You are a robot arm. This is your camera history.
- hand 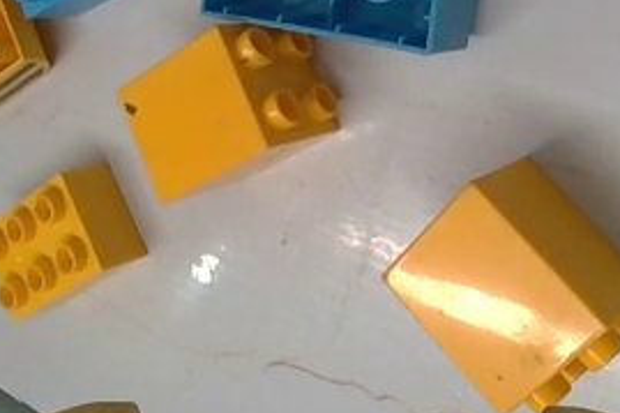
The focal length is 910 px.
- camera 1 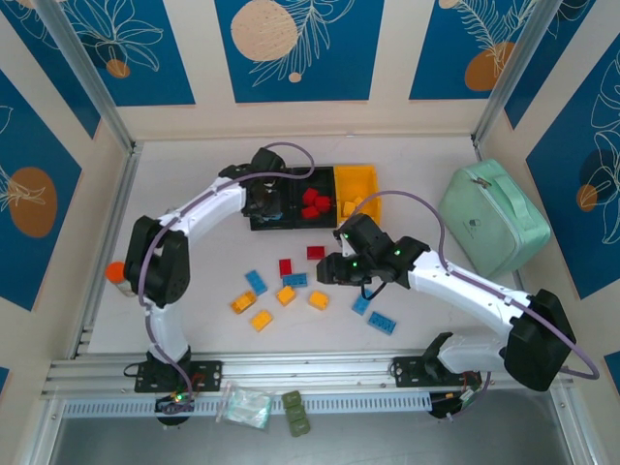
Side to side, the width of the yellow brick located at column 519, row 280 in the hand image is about 42 millimetres.
